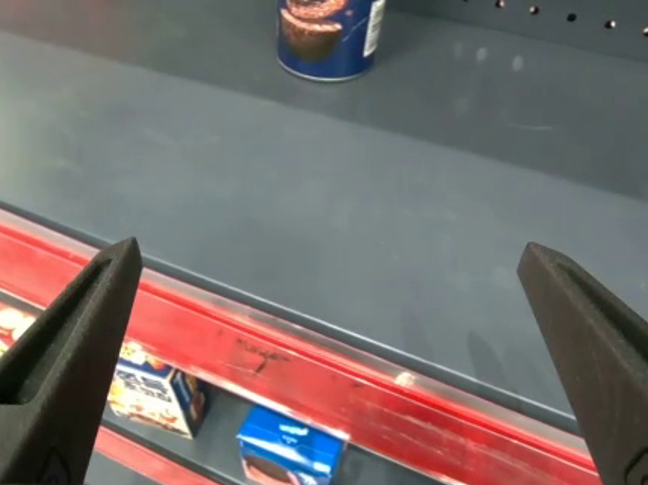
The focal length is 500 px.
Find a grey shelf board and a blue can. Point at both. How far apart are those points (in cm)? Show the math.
Grey shelf board: pixel (352, 197), depth ≈ 27.6 cm
Blue can: pixel (328, 29), depth ≈ 31.1 cm
Gap in the image plane ≈ 11.2 cm
Depth gap = 31.1 - 27.6 = 3.5 cm
Straight-line distance = √(gap in the image plane² + depth gap²) = √(11.2² + 3.5²) = 11.7 cm
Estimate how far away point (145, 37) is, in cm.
36.4
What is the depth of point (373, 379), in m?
0.22
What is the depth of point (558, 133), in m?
0.32
